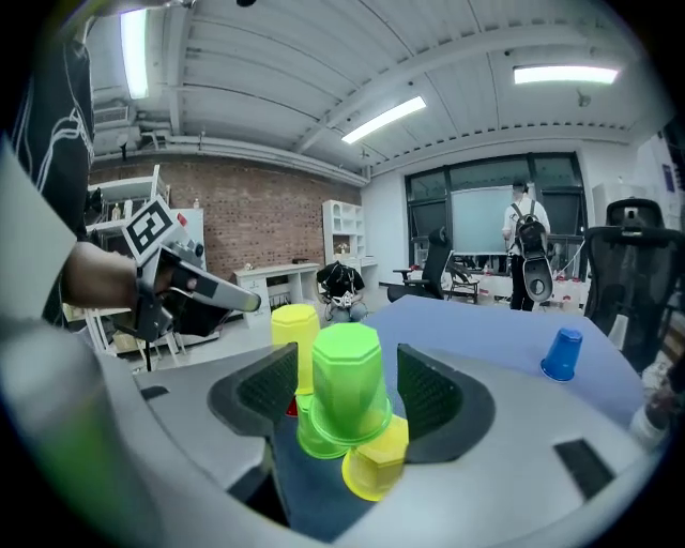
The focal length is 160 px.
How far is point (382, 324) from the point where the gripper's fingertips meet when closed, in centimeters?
36.9

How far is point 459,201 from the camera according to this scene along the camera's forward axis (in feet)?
8.88

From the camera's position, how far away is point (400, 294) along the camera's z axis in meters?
1.63

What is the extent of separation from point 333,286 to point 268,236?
1573mm

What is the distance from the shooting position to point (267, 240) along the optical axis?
2.49 m

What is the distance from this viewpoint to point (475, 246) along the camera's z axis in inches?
103.24

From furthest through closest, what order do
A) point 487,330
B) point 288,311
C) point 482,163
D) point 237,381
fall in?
point 482,163, point 487,330, point 288,311, point 237,381

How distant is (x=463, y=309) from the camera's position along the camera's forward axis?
461 mm

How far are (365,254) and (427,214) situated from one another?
5.523ft

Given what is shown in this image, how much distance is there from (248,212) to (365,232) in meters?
2.69

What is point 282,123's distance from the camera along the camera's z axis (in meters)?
1.82

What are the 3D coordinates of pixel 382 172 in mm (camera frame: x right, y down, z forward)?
(843, -2199, 3372)

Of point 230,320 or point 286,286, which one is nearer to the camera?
point 230,320

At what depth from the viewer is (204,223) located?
1.81 meters

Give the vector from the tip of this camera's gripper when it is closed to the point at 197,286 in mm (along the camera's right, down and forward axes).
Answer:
(-147, -34, 25)

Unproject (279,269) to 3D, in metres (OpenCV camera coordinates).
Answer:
(-0.978, 0.018, 2.285)

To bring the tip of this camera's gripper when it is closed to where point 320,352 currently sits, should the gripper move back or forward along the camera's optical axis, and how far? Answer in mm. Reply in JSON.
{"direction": "back", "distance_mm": 18}

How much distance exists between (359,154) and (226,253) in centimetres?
310.4

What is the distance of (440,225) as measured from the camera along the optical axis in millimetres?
3067

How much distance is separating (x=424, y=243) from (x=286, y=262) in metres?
2.96

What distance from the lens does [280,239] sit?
2.66 m

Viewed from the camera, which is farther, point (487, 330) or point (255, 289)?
point (255, 289)

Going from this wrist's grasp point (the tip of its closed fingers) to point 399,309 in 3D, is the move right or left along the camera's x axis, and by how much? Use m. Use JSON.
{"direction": "right", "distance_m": 0.193}

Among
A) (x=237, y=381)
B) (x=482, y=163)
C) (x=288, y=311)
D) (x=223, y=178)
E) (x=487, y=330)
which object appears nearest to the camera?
(x=237, y=381)

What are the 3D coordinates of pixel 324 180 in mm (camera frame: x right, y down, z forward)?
(-456, -1883, 3206)

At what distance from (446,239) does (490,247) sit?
1958 mm

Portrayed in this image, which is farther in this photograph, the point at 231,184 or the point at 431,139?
the point at 431,139
